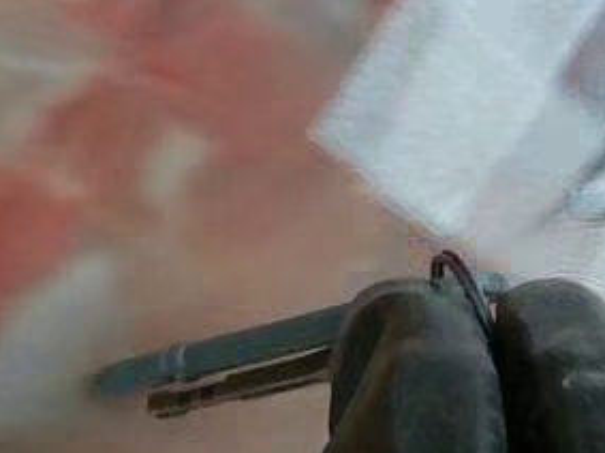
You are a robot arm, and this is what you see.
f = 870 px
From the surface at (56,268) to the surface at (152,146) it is 2 centimeters.
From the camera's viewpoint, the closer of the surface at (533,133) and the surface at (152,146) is the surface at (152,146).
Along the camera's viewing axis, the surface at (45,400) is 14 centimeters out.
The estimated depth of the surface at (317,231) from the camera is 15 centimeters.
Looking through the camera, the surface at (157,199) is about 14 centimeters away.
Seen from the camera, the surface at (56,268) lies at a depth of 13 centimeters.
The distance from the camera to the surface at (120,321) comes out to 14 centimeters.
